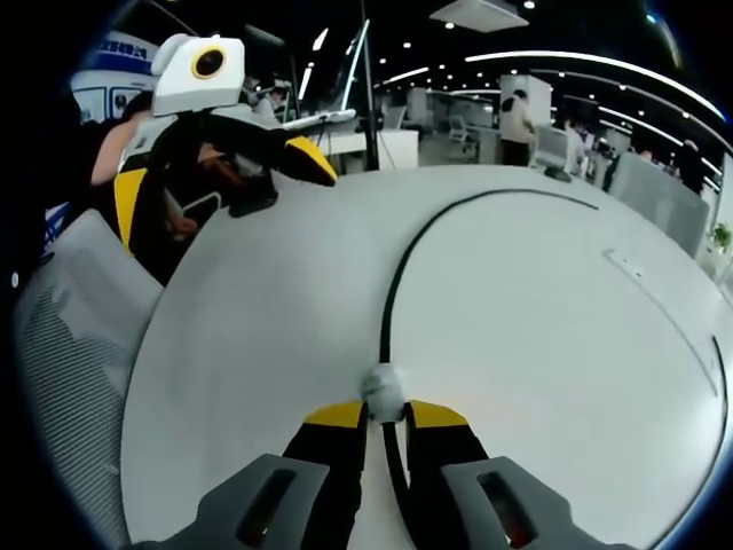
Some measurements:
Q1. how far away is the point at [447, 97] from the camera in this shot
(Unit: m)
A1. I'd say 3.754 m.

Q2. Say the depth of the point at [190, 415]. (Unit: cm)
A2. 11.2 cm from the camera.

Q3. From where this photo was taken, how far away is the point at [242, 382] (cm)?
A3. I'd say 13.8 cm.

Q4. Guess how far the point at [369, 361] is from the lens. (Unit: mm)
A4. It's about 149 mm away.

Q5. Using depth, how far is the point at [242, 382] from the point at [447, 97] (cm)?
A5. It comes to 555.8 cm.

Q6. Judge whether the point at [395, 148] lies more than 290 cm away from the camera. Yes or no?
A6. No

